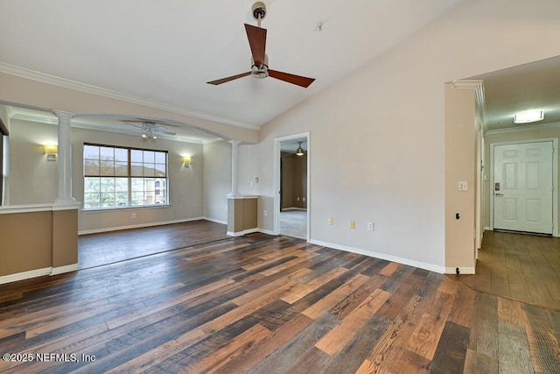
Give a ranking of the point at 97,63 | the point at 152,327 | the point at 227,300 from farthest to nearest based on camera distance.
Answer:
the point at 97,63 > the point at 227,300 > the point at 152,327

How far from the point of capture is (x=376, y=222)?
374 cm

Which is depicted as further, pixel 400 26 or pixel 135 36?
pixel 400 26

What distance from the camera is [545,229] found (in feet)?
16.6

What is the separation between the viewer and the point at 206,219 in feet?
24.3

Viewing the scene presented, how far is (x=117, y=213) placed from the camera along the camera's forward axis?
5.81 metres

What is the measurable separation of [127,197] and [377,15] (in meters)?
6.51

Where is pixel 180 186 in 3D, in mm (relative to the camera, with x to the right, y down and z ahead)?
(-2948, -26, 7039)

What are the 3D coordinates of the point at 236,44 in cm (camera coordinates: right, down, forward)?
(-54, -178, 297)

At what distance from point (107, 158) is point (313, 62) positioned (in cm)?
537

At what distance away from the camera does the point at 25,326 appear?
1949 millimetres

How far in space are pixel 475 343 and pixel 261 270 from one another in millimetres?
2236

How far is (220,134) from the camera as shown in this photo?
16.0 feet

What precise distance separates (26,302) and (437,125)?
505 cm

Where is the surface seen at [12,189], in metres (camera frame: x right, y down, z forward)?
(-5.11, 0.05, 4.53)

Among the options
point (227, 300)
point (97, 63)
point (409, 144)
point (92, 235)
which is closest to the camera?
point (227, 300)

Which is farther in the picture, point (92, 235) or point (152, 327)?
point (92, 235)

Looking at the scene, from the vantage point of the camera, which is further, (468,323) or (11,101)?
(11,101)

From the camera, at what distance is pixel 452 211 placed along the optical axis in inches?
123

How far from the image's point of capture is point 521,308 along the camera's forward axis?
2.24 metres

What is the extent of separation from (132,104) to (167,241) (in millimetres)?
2583

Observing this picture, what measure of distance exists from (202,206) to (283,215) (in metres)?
2.81

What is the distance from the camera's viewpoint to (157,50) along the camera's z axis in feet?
9.34
